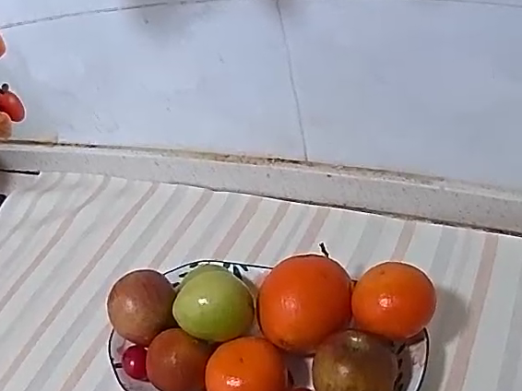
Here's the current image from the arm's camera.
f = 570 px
Does the smaller orange located at (x=391, y=294) measure wider than 10 cm across? Return a boolean.

false

To grasp the green apple, what opening width is needed (centimetres)?

roughly 6.1 cm

Tell me the distance from the viewpoint to the green apple. Use centimetres.

roughly 42.0 cm

What distance separates the smaller orange located at (x=391, y=294) from the camera (centimetres)?

roughly 41.4 cm

